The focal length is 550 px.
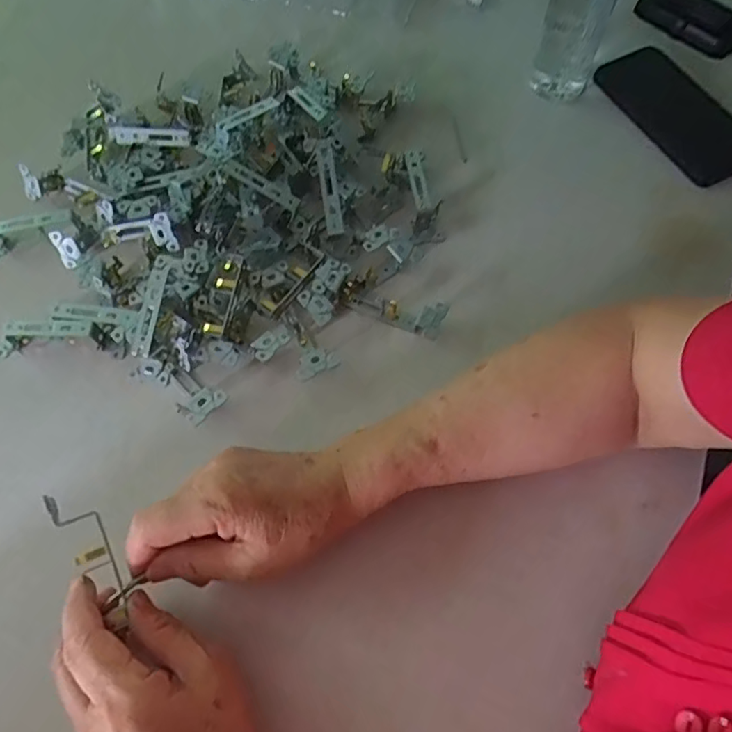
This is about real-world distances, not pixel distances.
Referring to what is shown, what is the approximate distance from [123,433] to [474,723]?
315mm

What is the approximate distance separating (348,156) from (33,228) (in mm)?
291

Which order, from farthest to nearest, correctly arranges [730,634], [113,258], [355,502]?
[113,258], [355,502], [730,634]

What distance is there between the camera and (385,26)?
0.631m

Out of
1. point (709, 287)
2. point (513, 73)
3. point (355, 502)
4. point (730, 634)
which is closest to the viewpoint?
point (730, 634)

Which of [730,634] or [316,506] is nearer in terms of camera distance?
[730,634]

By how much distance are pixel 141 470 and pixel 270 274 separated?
0.182 meters

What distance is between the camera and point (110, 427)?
42.2 cm

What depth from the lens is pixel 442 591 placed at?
0.365 meters

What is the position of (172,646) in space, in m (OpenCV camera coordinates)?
(-0.111, 0.160, 0.313)

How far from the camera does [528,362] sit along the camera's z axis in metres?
0.359

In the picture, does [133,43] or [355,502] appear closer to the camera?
[355,502]

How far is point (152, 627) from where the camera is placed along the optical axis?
1.037ft

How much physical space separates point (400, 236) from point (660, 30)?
46.0cm

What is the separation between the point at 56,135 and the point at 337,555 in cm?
51.0

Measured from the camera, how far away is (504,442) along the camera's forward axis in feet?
1.152

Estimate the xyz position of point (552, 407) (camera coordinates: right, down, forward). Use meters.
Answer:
(0.119, 0.026, 0.349)

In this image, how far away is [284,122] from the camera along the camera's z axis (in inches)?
21.91

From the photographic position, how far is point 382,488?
1.123ft

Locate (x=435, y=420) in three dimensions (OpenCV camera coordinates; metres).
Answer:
(0.045, 0.035, 0.353)

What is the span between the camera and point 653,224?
0.511m

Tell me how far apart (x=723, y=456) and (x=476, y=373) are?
0.164m

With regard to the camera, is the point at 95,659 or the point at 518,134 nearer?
the point at 95,659
